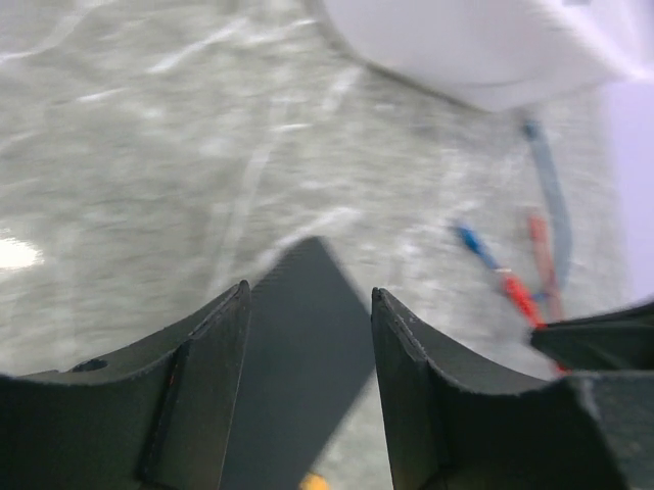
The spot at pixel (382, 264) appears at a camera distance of thirty-two centimetres.
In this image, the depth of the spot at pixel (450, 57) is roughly thirty-two centimetres.
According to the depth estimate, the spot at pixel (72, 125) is twenty centimetres from the camera.
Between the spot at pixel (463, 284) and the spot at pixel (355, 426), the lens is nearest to the spot at pixel (355, 426).
